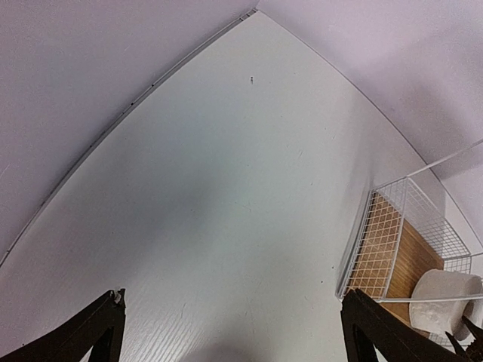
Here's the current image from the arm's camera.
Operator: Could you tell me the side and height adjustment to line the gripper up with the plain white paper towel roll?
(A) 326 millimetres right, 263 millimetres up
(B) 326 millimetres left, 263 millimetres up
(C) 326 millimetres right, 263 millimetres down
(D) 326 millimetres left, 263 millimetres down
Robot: (C)
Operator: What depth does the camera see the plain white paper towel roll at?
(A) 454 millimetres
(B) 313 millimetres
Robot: (B)
